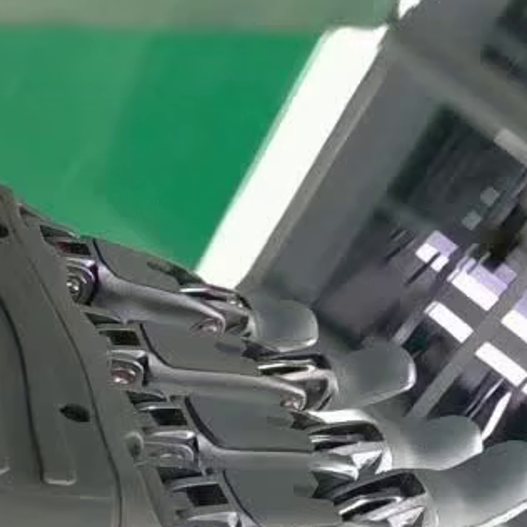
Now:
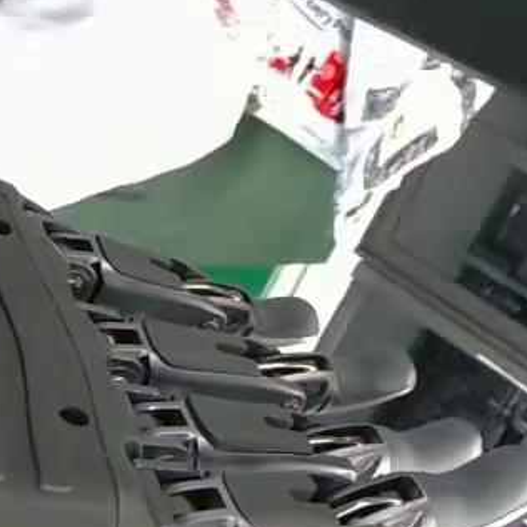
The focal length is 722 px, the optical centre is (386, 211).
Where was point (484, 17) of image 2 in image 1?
out of view
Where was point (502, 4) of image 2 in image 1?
out of view
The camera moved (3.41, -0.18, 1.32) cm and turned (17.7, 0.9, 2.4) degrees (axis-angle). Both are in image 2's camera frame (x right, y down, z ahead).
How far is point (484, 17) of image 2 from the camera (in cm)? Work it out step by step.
Same point in image 1: out of view, so can't triangulate
Estimated depth ≈ 28.5 cm
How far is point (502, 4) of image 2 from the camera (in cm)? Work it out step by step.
Same point in image 1: out of view, so can't triangulate
Estimated depth ≈ 28.3 cm
